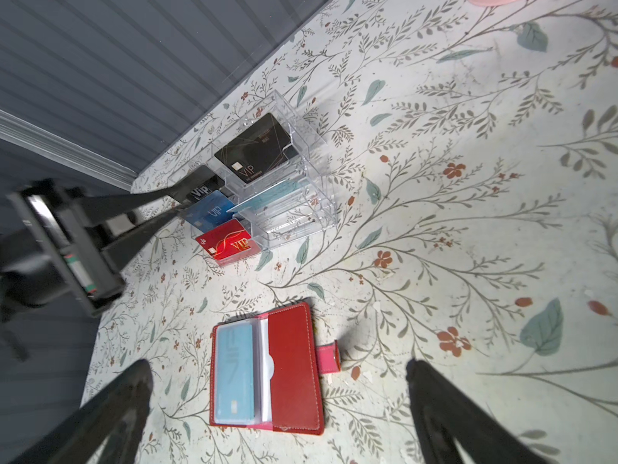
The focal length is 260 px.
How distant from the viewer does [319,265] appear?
0.921 ft

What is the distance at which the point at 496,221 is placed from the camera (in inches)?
8.07

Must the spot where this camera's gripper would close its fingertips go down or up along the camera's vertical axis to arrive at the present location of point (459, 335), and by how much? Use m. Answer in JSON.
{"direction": "down", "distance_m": 0.020}

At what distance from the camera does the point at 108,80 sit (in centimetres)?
50.4

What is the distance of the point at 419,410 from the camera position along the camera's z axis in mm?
93

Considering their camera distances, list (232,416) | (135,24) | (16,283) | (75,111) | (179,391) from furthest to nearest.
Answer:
1. (75,111)
2. (135,24)
3. (179,391)
4. (232,416)
5. (16,283)

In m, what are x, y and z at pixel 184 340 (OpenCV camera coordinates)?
(-0.190, 0.153, 0.377)

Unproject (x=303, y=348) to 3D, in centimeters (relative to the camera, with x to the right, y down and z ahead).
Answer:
(-0.7, 10.5, 25.4)

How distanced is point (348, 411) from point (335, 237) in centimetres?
14.5

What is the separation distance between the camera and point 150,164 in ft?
2.382

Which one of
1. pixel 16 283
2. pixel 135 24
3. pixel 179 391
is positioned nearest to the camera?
pixel 16 283

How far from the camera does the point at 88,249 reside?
172mm

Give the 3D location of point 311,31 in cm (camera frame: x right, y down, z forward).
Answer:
(0.2, -29.7, 40.7)

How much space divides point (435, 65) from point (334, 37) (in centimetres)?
17.0

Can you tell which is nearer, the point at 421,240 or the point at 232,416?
the point at 421,240

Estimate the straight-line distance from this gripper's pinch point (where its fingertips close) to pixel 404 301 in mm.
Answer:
157

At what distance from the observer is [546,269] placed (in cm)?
18.4

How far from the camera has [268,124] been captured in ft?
0.820

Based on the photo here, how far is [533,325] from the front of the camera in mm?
180

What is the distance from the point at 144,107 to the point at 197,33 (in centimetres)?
23.0

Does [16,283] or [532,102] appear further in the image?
[532,102]

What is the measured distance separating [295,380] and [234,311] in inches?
4.93

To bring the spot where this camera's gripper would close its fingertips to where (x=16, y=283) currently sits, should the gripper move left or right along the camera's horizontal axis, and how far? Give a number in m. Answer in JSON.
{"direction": "left", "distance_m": 0.193}

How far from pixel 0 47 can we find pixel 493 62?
0.783m

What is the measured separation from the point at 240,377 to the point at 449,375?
20.1 cm

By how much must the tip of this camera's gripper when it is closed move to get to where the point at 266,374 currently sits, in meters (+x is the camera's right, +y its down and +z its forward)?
(-0.035, 0.091, 0.178)

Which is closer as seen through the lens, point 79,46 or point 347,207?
point 347,207
